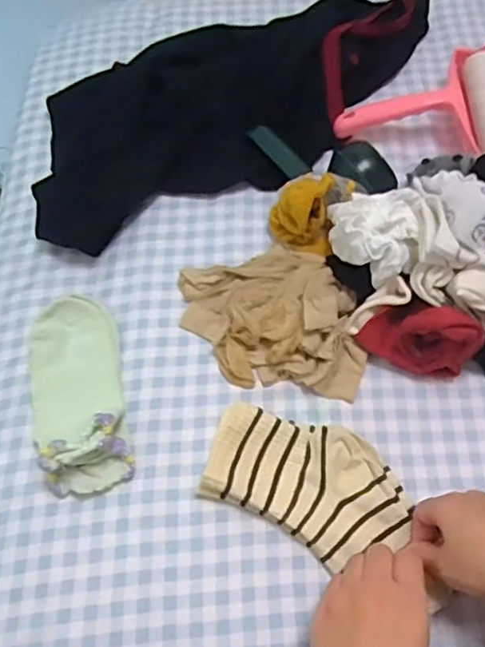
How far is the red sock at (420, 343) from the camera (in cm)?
49.9
